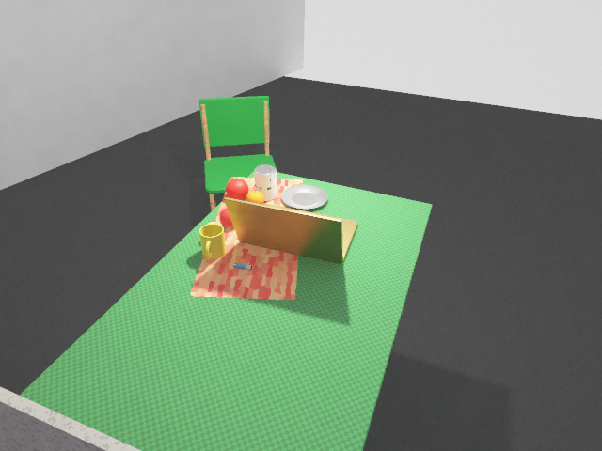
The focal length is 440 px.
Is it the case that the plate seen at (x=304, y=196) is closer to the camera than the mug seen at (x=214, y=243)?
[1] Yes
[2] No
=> 2
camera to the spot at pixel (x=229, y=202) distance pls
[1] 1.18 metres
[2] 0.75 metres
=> 1
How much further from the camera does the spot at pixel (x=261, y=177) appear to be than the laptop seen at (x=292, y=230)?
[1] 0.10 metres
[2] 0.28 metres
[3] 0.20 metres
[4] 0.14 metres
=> 2
